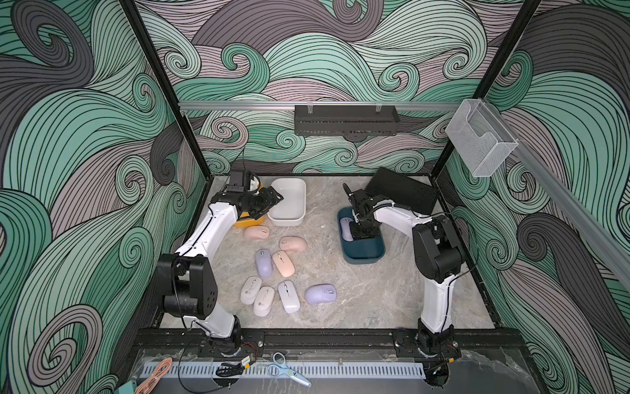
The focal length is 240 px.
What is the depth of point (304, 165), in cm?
123.5
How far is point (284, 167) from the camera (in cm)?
124.7
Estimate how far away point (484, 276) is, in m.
0.93
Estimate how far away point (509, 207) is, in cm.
81.8
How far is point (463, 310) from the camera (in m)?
0.82
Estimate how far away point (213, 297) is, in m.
0.48
